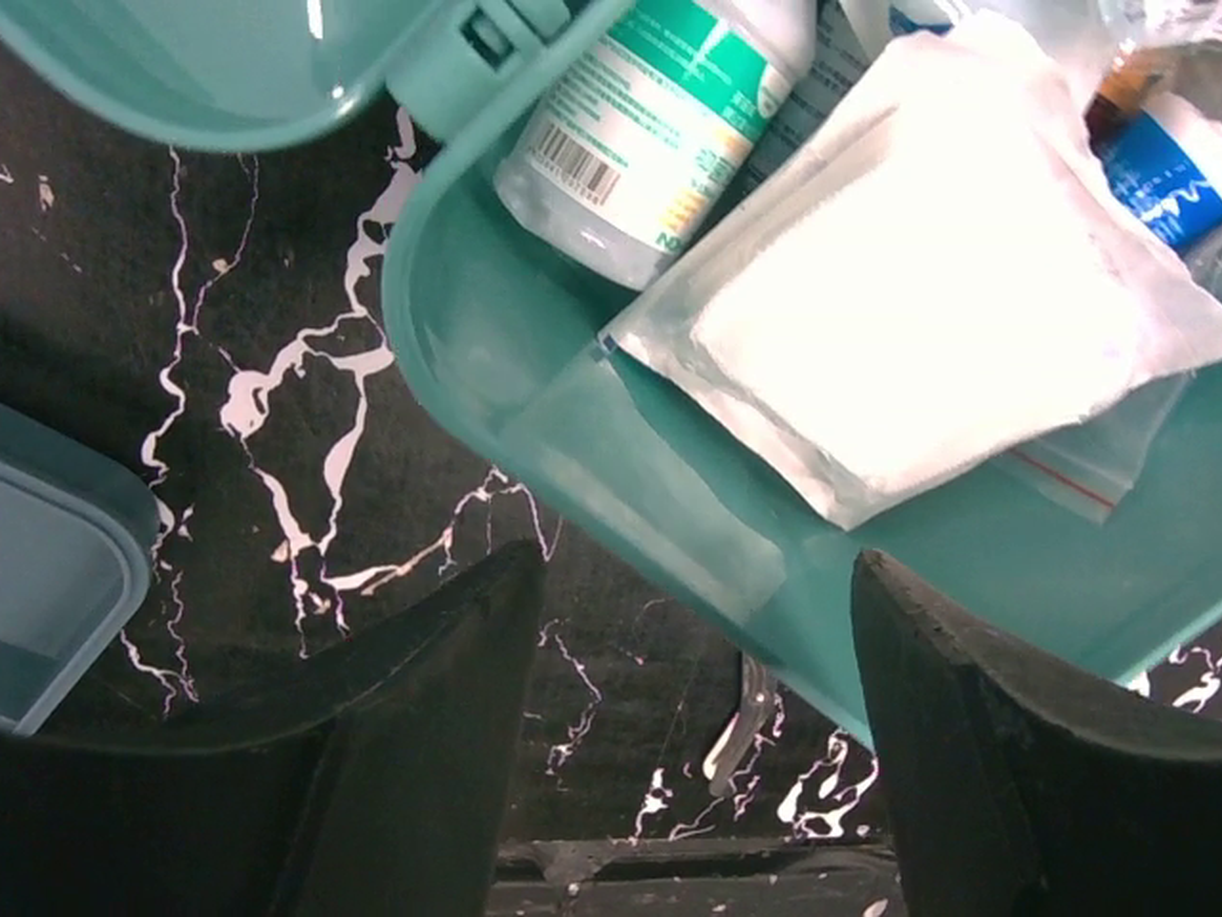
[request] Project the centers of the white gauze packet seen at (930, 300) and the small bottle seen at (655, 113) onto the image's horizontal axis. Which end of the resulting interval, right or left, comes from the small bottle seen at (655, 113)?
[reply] left
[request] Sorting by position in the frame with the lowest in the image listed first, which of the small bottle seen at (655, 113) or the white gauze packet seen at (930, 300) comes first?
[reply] the white gauze packet
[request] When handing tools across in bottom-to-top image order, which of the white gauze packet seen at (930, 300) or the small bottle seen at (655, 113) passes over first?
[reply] the white gauze packet
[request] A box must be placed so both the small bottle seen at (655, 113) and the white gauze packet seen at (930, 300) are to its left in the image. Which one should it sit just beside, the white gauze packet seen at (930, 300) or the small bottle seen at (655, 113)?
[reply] the white gauze packet
